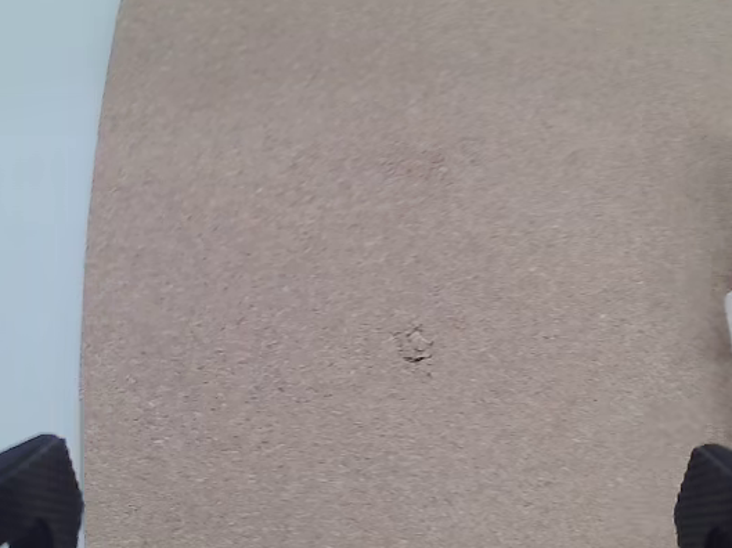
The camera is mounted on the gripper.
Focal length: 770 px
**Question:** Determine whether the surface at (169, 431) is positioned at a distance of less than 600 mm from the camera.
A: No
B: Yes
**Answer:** B: Yes

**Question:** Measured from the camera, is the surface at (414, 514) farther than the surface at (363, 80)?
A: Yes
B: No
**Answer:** B: No

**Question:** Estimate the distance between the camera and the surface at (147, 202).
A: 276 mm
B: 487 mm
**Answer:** A: 276 mm

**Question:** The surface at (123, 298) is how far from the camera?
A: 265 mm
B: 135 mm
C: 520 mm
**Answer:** A: 265 mm

